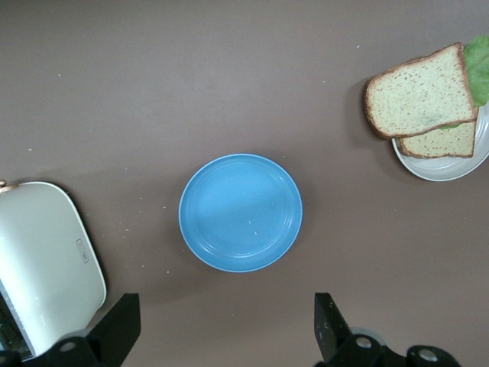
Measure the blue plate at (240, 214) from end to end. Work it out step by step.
Physical size ≈ 19.9 cm
Edge pixels: (179, 212), (302, 212)
Apparent size = 302 - 179 = 123 px
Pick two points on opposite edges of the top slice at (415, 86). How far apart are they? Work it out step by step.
Physical size ≈ 10.9 cm
Edge pixels: (410, 61), (426, 131)
Apparent size = sqrt((426 - 410)^2 + (131 - 61)^2) = 72 px
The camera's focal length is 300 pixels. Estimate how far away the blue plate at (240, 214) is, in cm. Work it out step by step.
Depth = focal length * physical size / apparent size = 300 * 19.9 / 123 = 48.5 cm
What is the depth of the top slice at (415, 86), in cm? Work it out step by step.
Depth = focal length * physical size / apparent size = 300 * 10.9 / 72 = 45.4 cm
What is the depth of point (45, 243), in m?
0.366
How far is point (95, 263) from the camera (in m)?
0.468
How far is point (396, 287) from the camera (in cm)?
56.0
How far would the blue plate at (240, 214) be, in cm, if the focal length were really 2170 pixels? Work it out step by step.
Depth = focal length * physical size / apparent size = 2170 * 19.9 / 123 = 351.1 cm
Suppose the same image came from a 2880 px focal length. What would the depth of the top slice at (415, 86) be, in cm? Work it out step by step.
Depth = focal length * physical size / apparent size = 2880 * 10.9 / 72 = 436.0 cm
